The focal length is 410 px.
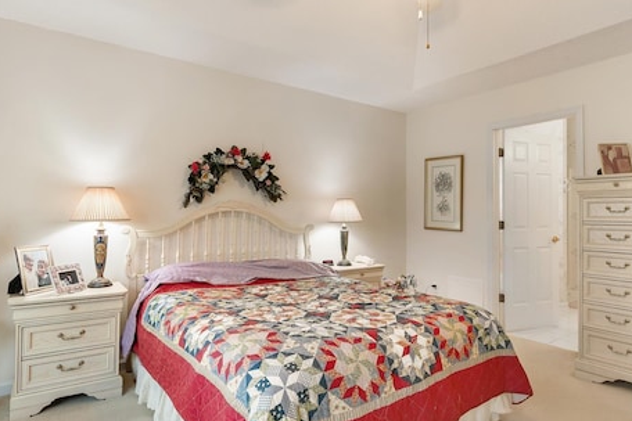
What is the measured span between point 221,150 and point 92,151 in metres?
1.02

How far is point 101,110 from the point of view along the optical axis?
3323mm

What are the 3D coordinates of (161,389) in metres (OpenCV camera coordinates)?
(-0.87, 1.02, 2.29)

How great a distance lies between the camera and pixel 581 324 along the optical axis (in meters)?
3.05

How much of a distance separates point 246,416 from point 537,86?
13.1ft

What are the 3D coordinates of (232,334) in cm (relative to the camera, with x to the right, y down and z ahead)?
(-37, 56, 180)

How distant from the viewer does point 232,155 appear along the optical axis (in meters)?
3.83

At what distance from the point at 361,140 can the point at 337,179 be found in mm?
600

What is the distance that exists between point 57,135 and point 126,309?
141 cm

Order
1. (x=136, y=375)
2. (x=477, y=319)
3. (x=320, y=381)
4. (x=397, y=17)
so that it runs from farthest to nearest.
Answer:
1. (x=397, y=17)
2. (x=136, y=375)
3. (x=477, y=319)
4. (x=320, y=381)

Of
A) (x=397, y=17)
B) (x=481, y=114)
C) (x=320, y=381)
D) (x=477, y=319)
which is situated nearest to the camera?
(x=320, y=381)

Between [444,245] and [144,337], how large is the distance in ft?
11.2

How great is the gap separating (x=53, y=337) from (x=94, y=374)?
37 centimetres

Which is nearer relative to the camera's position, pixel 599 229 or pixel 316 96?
pixel 599 229

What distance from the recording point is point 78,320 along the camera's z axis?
8.84ft

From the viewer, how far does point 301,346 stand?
5.39 ft

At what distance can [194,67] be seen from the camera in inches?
149

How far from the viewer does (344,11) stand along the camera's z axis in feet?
11.0

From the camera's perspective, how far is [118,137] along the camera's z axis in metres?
3.39

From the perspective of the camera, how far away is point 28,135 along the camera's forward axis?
306 centimetres

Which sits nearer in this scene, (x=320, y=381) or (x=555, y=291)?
(x=320, y=381)

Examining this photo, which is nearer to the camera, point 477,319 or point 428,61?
point 477,319

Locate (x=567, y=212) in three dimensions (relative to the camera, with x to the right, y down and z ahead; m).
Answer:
(3.16, 0.03, 4.93)
